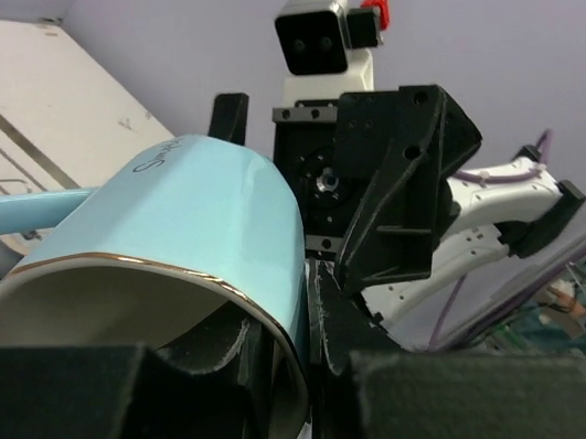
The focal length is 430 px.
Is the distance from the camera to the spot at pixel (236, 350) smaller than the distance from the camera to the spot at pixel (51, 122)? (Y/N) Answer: Y
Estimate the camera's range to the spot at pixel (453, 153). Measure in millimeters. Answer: around 301 mm
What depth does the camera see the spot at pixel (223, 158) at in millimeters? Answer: around 132 mm
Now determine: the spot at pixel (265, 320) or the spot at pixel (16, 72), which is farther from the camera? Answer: the spot at pixel (16, 72)
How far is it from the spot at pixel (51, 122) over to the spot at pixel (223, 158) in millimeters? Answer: around 620 mm
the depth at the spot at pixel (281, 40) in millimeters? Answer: around 266 mm
